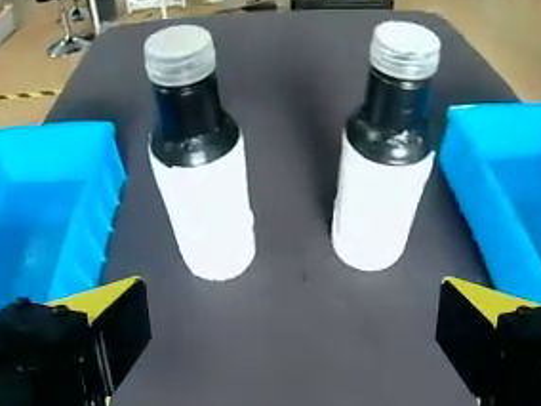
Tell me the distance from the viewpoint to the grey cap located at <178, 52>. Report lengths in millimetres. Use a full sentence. Relative to the camera, the grey cap located at <178, 52> sits at a depth of 200 mm.
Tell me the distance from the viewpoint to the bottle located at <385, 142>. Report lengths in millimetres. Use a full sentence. Relative to the camera, the bottle located at <385, 142> sits at a depth of 250 mm.
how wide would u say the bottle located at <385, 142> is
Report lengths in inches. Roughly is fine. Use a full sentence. Width-wise, the bottle located at <385, 142> comes in at 2 in.
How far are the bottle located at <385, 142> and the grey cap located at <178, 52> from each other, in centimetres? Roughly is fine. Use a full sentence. The segment joining the bottle located at <385, 142> and the grey cap located at <178, 52> has a length of 13 cm.
